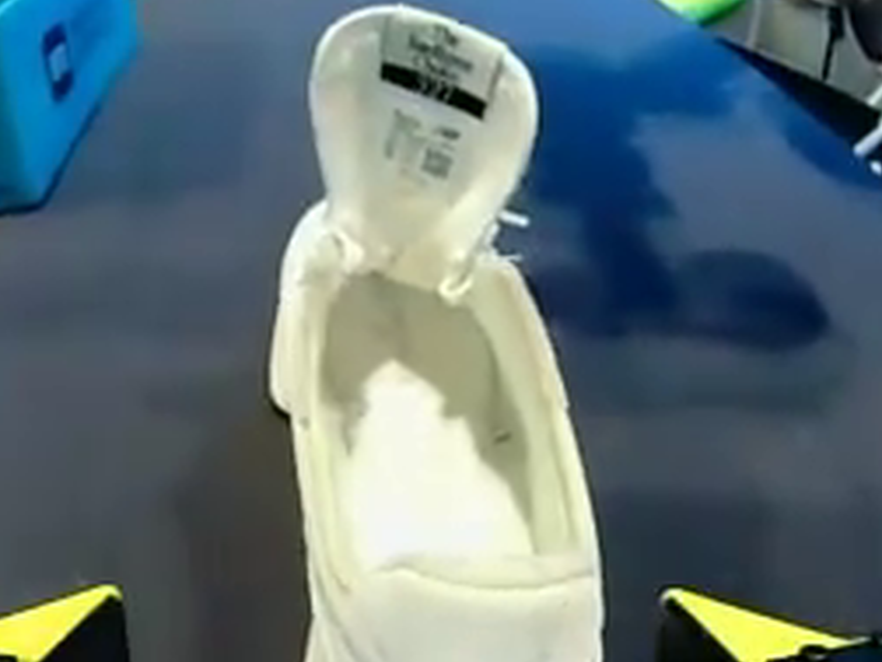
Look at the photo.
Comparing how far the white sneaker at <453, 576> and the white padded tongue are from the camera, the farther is the white padded tongue.
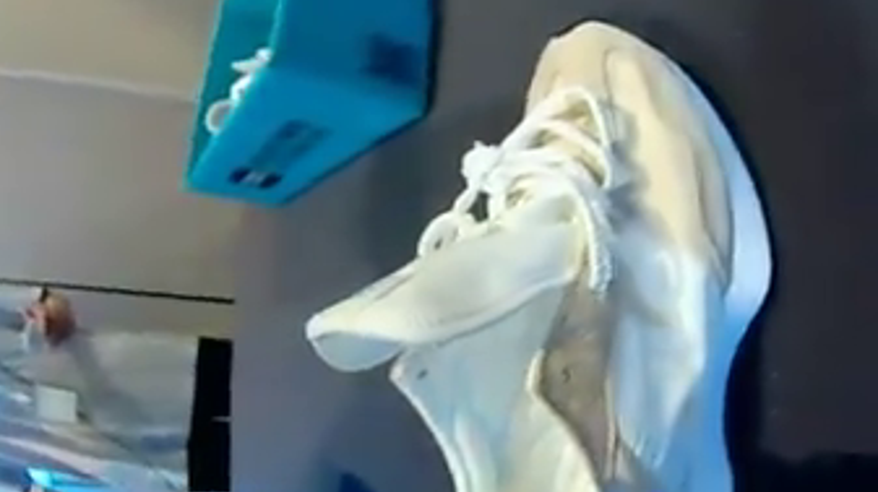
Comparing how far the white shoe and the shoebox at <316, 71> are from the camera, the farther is the shoebox.
